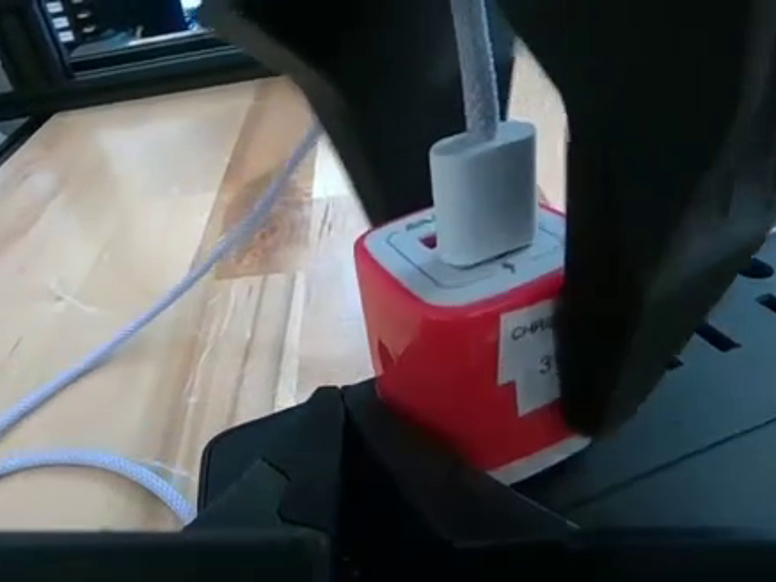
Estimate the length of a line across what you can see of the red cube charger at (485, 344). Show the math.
Physical size ≈ 2.8 cm
Edges: (371, 357), (553, 337)
Size in pixels = √((553 - 371)² + (357 - 337)²) = 183 px
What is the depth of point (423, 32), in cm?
10.9
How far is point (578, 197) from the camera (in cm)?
7.4
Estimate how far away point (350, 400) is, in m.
0.097
